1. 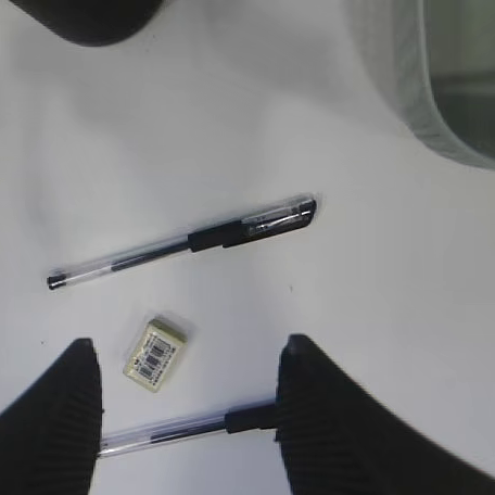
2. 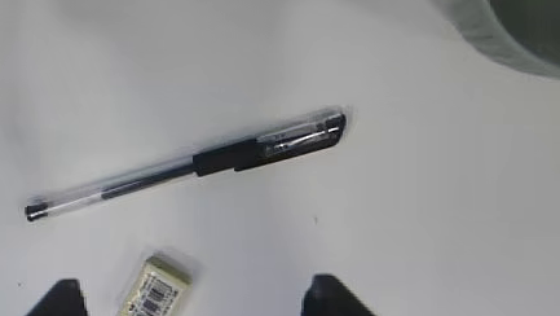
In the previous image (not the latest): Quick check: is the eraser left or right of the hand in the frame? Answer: Left.
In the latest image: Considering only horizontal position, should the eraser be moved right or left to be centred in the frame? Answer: Right.
